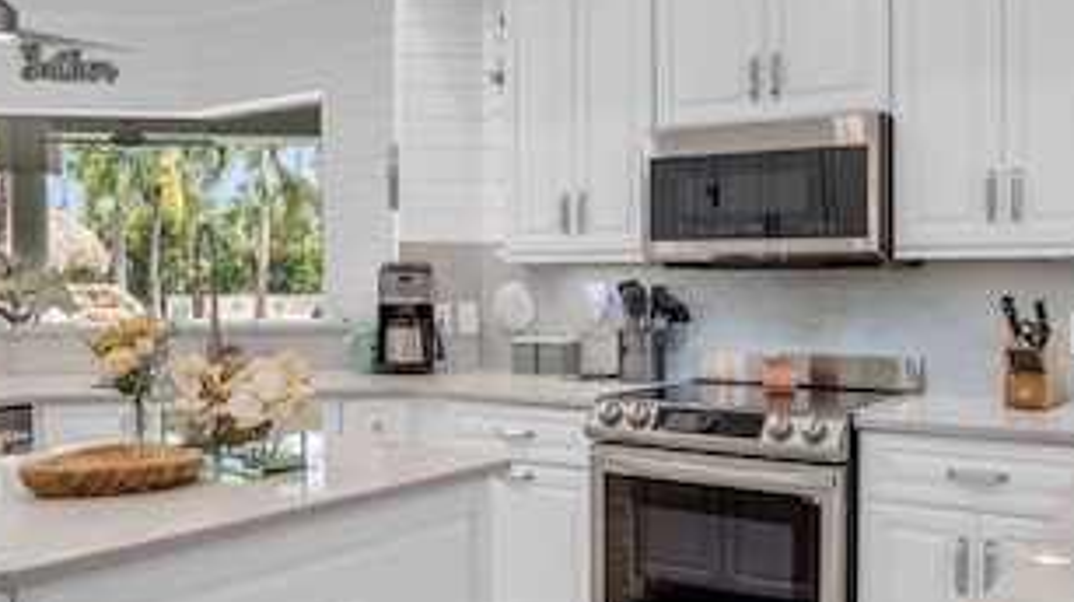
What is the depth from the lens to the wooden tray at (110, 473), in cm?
187.6
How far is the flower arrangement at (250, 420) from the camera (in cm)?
199.8
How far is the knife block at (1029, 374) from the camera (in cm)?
297.5
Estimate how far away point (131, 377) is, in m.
2.053
